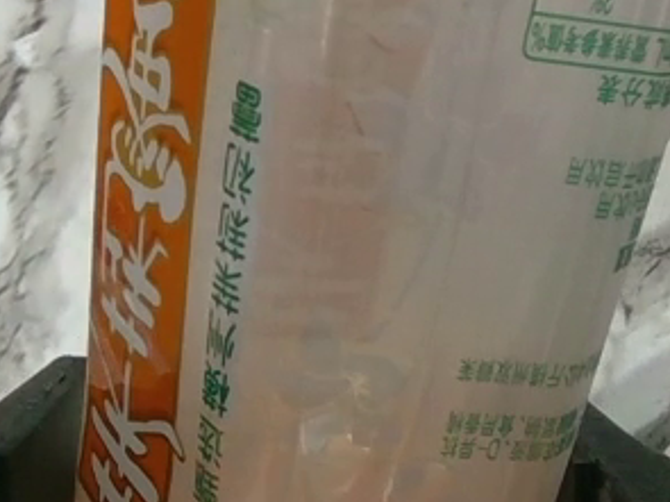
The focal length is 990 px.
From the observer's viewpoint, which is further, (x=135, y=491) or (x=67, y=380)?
(x=67, y=380)

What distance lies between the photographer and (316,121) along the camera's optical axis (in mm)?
78

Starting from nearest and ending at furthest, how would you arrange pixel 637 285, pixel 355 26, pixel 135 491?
pixel 355 26 < pixel 135 491 < pixel 637 285

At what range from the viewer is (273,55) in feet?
0.25

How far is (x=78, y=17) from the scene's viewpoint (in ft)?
0.85

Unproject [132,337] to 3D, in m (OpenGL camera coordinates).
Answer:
(-0.019, -0.008, -0.093)

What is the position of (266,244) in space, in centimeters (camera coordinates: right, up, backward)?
(-0.6, 0.1, -8.2)

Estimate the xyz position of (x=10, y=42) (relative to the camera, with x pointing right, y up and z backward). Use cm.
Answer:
(-8.7, 5.6, -26.6)

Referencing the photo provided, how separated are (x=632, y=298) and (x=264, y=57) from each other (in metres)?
0.20

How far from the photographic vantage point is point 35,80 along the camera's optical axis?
26.9 cm

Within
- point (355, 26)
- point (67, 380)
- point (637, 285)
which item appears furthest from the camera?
point (637, 285)

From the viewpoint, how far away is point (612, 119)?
0.261 feet

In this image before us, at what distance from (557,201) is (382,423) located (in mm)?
25

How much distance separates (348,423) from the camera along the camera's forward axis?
0.09 m

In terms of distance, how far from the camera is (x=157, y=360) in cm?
9.1

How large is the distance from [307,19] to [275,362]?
2.9 centimetres

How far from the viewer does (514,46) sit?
7.6 centimetres

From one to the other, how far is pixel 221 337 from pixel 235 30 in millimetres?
26

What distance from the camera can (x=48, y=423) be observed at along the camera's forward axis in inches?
4.68

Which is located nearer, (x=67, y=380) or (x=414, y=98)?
(x=414, y=98)

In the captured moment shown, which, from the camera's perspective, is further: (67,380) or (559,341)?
(67,380)

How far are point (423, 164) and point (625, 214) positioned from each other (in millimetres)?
19

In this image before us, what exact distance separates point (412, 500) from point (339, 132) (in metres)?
0.04
